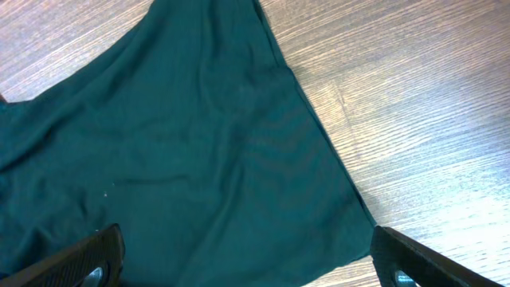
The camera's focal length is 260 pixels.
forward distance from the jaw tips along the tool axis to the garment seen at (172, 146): 8.6in.
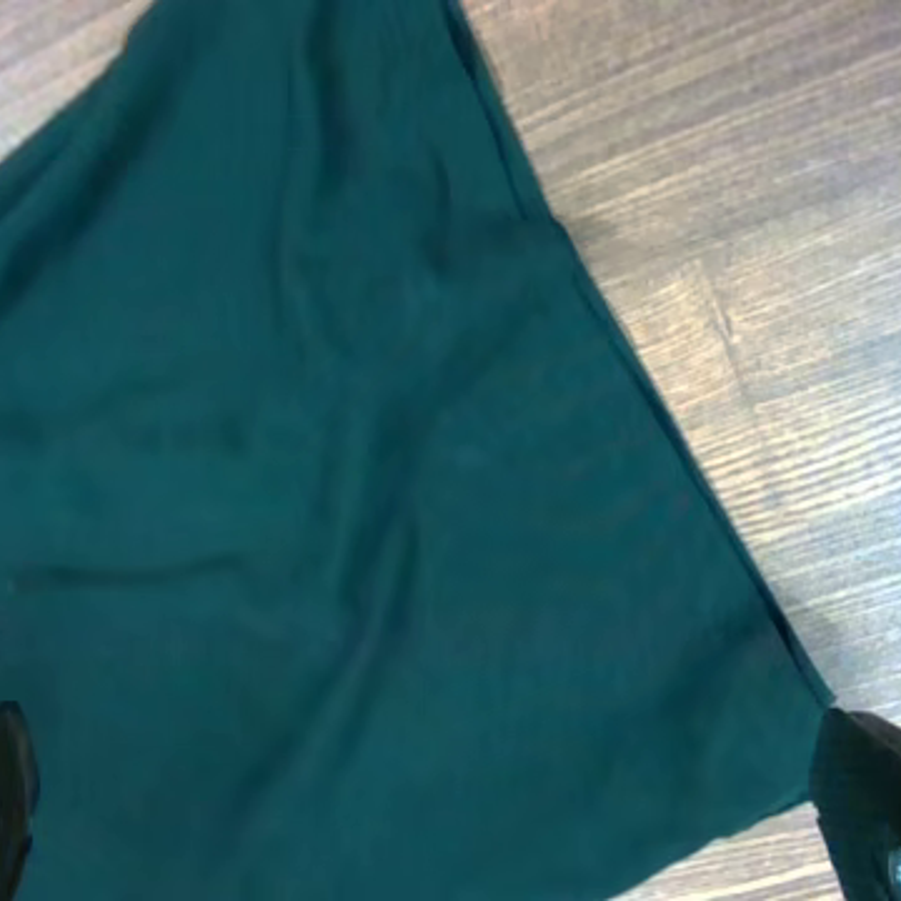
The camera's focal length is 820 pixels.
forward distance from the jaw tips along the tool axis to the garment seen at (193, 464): 8.7in.
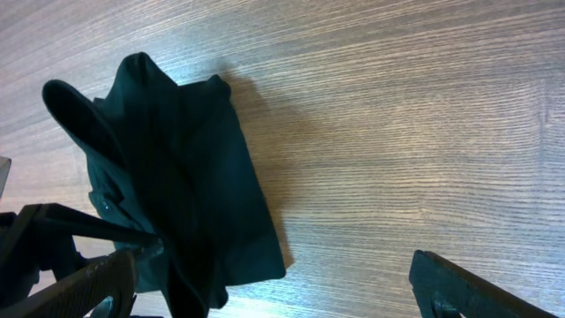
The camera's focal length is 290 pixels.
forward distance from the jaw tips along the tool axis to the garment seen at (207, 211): 6.3in.
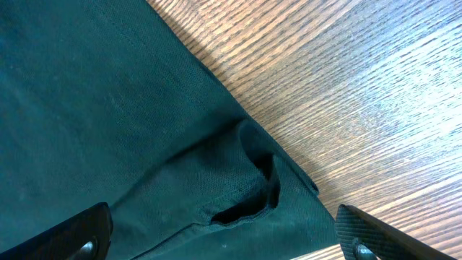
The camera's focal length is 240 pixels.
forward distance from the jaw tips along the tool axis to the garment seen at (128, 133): 2.3in.
